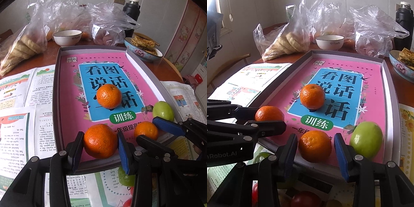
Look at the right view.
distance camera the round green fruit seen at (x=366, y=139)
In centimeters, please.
9.9cm.

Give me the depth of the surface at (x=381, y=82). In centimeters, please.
22.2cm.

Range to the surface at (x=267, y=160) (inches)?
2.9in.

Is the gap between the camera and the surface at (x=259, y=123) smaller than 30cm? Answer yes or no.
Yes.

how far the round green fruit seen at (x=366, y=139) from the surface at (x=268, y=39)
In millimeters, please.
473mm.

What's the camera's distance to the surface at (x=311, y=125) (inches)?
6.5in.

